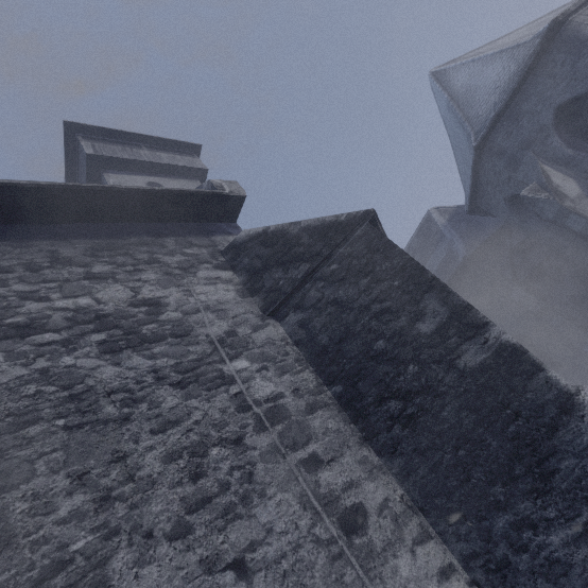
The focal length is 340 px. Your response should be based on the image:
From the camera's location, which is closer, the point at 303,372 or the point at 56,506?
the point at 56,506

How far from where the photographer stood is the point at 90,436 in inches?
94.7

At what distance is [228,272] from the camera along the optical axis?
445cm

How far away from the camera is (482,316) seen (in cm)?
300

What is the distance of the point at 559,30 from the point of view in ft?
26.2

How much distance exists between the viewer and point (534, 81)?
8403 millimetres

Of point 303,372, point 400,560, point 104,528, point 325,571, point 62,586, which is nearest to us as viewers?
point 62,586

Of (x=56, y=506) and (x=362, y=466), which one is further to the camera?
(x=362, y=466)

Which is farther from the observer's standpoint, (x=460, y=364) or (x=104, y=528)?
(x=460, y=364)

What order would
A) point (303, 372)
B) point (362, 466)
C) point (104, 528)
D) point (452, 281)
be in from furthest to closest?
point (452, 281) → point (303, 372) → point (362, 466) → point (104, 528)

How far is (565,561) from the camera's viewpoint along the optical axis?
7.64ft

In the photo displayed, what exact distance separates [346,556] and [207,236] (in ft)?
13.3

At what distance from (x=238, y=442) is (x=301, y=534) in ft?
2.58

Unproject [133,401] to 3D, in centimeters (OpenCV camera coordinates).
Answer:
(-128, 86, 270)

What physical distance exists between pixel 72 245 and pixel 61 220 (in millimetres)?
472

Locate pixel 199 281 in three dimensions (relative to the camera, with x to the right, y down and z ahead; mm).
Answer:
(-1149, -145, 4106)

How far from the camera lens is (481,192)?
35.3 ft

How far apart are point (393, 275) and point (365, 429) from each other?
4.99 ft

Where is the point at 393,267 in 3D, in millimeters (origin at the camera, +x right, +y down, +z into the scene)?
(1019, -265, 3491)

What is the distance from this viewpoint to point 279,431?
9.61ft

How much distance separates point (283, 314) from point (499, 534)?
2693 millimetres

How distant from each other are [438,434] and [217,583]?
1970 millimetres

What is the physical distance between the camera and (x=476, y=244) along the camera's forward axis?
14237mm
